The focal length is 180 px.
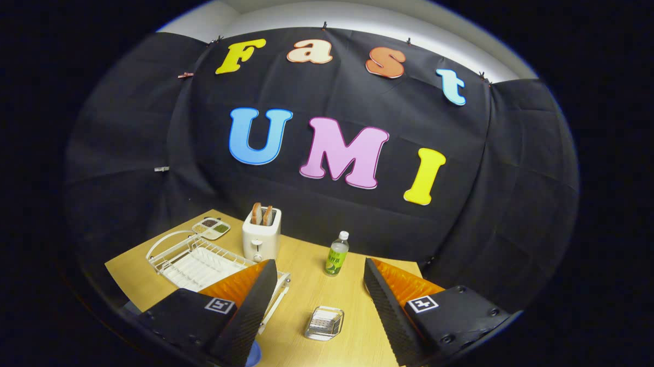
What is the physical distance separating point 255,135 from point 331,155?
382 mm

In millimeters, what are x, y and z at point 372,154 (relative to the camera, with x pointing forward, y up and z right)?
(754, 149, 197)

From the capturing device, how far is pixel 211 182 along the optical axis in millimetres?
861

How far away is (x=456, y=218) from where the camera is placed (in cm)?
79.1

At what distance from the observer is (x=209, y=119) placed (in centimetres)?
77.6

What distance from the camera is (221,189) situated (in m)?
0.857

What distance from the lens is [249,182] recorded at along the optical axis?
83.0cm

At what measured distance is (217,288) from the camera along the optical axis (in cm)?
7.8

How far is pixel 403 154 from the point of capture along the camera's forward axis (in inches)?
29.42

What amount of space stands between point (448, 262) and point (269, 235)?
1.003 m

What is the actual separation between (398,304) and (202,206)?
3.850ft

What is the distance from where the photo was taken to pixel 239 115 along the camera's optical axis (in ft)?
2.492

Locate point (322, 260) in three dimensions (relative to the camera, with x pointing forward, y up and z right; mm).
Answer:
(647, -348, -16)

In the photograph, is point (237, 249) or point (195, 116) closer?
point (237, 249)

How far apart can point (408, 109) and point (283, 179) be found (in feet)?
2.284

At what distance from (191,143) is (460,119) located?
1510 millimetres

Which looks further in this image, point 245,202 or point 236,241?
point 245,202

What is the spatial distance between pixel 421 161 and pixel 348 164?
1.153ft

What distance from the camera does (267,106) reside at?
745mm

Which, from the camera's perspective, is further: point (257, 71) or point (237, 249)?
point (257, 71)

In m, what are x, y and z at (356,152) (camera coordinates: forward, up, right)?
(0.757, 0.155, 0.130)

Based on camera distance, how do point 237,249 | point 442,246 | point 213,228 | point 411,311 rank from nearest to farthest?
point 411,311, point 237,249, point 213,228, point 442,246

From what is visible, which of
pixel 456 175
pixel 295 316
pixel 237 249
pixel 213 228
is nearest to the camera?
pixel 295 316
